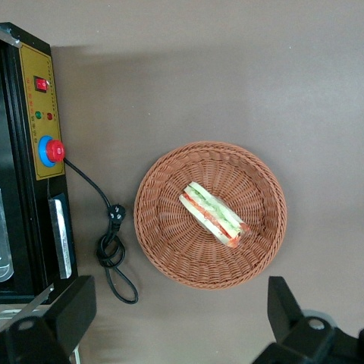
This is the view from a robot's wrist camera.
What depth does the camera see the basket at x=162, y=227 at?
Approx. 62.0 centimeters.
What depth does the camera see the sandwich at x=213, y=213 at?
Approx. 51.7 centimeters.
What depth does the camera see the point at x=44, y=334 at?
Approx. 10.4 centimeters.
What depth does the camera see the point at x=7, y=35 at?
Approx. 44.6 centimeters.
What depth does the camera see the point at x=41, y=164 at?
Approx. 54.2 centimeters.
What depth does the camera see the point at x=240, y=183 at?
Approx. 58.2 centimeters.
